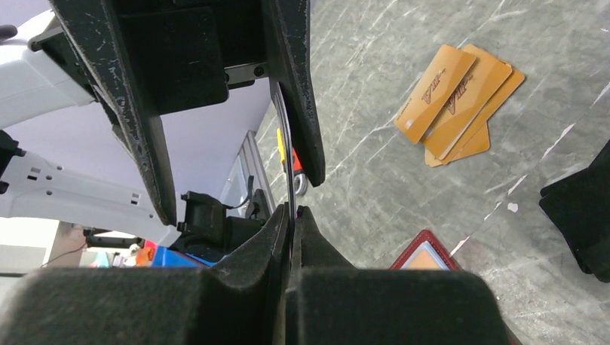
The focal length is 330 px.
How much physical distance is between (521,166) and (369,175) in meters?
0.16

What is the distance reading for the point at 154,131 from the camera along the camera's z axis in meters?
0.12

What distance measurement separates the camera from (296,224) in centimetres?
11.7

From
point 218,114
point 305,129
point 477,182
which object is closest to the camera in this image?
point 305,129

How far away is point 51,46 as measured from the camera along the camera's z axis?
8.67 inches

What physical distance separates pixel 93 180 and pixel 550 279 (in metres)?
0.46

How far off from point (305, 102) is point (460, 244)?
0.18 m

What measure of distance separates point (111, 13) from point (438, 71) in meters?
0.26

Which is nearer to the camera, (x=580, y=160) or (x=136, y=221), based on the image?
(x=580, y=160)

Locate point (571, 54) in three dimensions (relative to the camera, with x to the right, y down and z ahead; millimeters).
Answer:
(171, -76, 206)

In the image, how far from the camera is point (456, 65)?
274 millimetres

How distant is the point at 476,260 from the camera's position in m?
0.23

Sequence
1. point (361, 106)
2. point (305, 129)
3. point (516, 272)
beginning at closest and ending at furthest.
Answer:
1. point (305, 129)
2. point (516, 272)
3. point (361, 106)

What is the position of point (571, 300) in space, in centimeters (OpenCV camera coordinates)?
(14.8, 7.1, 17.9)

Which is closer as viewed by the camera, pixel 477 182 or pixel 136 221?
pixel 477 182

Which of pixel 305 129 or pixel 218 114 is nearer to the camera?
pixel 305 129

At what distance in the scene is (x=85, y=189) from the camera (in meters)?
0.39

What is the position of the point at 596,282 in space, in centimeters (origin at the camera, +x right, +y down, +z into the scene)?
(15.5, 5.8, 17.2)

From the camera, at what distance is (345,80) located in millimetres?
439

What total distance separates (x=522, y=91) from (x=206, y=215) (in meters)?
0.40

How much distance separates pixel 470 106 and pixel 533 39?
60mm

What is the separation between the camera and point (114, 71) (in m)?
0.11

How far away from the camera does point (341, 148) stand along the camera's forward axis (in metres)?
0.41
